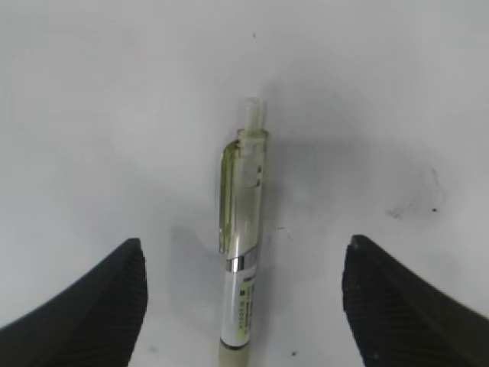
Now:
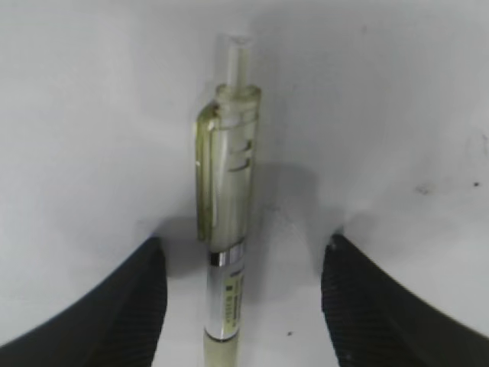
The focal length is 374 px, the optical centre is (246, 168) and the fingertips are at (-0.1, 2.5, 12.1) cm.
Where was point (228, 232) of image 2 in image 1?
[243, 239]
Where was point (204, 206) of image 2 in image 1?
[225, 222]
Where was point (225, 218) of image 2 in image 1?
[240, 227]
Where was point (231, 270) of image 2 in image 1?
[244, 275]
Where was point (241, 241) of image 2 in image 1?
[253, 249]
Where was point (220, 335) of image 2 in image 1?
[233, 342]
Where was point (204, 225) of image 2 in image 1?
[224, 240]
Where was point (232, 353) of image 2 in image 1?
[244, 362]
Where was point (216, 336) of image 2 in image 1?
[229, 343]
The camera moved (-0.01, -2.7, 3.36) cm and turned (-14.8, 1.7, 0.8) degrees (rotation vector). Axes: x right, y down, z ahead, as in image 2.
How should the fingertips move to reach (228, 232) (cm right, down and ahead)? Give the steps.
Same point in image 1: (243, 239)
Lens distortion: small
Corrected for the turn = (243, 239) rotated by (14.8, -1.7, -0.8) degrees = (232, 142)
Disparity in y = 142 − 232 = -90 px
Pixels from centre = 142 − 168 = -26 px
Depth = (focal length × move down − pixels from centre × move ahead) / disparity = (374 × (-2.7) − (-26) × 3.36) / (-90) = (-1009.8 − (-87.36)) / (-90) = -922.44 / (-90) = 10.2 cm
Right of the camera = (x − centre x) × depth / focal length = (228 − 246) × 10.2 / 374 = -0.5 cm
Down from the camera = (y − centre y) × depth / focal length = (232 − 168) × 10.2 / 374 = 1.7 cm
From the fingertips = (right, down, depth) − fingertips = (-0.5, 1.7, 10.2) − (-0.1, 2.5, 12.1) = (-0.4, -0.8, -1.9) cm
Between the fingers? maybe
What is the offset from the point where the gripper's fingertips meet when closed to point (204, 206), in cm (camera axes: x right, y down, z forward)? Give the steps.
Same point in image 1: (225, 222)
Lens distortion: small
Corrected for the turn = (225, 222) rotated by (14.8, -1.7, -0.8) degrees = (214, 125)
Disparity in y = 125 − 206 = -81 px
Pixels from centre = 125 − 168 = -43 px
Depth = (focal length × move down − pixels from centre × move ahead) / disparity = (374 × (-2.7) − (-43) × 3.36) / (-81) = (-1009.8 − (-144.48)) / (-81) = -865.32 / (-81) = 10.7 cm
Right of the camera = (x − centre x) × depth / focal length = (204 − 246) × 10.7 / 374 = -1.2 cm
Down from the camera = (y − centre y) × depth / focal length = (206 − 168) × 10.7 / 374 = 1.1 cm
From the fingertips = (right, down, depth) − fingertips = (-1.2, 1.1, 10.7) − (-0.1, 2.5, 12.1) = (-1.1, -1.4, -1.4) cm
Between the fingers? no
